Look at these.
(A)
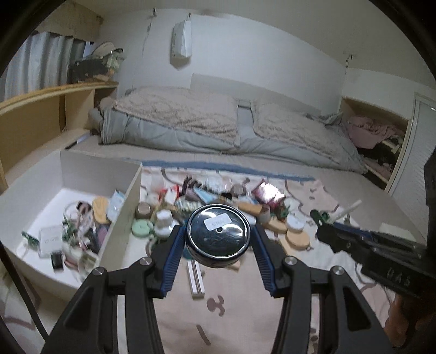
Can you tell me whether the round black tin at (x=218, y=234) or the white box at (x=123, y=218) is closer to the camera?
round black tin
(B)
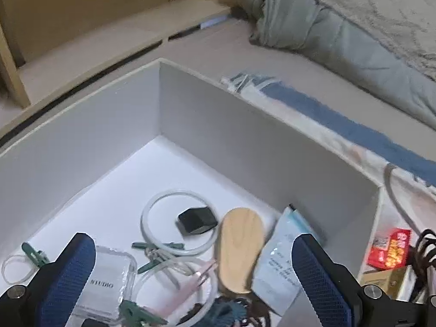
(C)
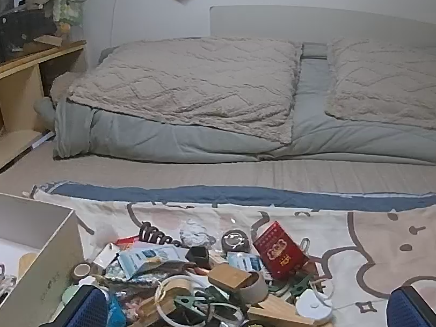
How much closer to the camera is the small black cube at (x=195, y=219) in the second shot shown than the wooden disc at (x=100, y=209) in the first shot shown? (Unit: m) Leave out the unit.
0.045
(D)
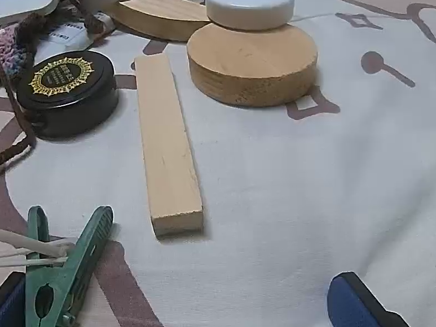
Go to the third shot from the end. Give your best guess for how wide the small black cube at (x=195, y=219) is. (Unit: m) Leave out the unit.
0.035
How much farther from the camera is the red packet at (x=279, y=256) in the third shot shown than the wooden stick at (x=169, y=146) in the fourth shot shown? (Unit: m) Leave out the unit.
0.370
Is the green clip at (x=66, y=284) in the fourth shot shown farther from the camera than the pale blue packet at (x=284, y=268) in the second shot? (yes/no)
No
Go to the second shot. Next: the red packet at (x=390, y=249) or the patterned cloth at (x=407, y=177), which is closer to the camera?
red packet
